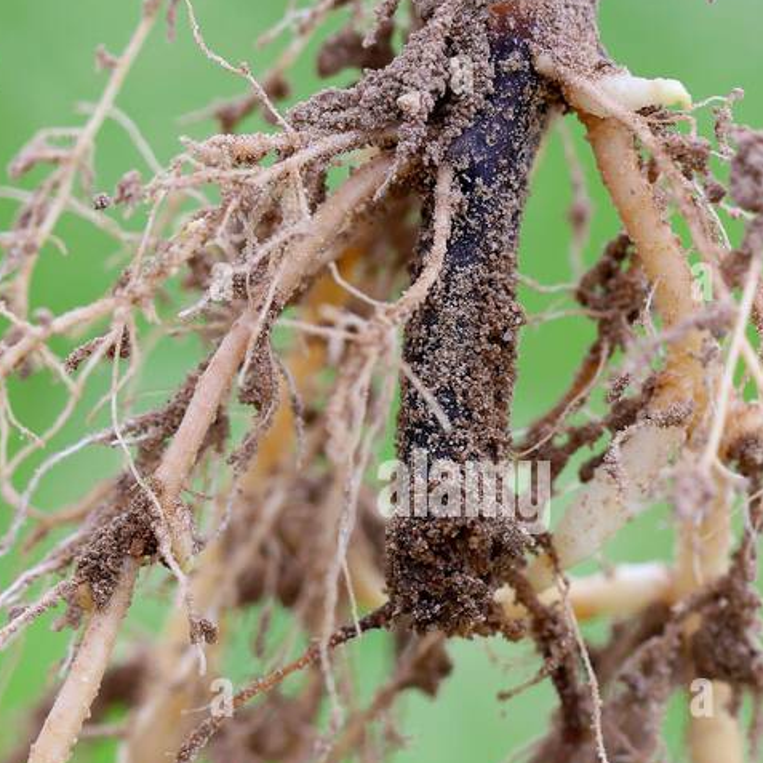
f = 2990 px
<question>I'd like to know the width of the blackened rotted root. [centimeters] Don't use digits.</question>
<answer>One centimetre</answer>
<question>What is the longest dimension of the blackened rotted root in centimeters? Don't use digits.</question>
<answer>Five centimetres</answer>
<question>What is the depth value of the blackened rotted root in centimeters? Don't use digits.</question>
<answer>Twenty-six centimetres</answer>
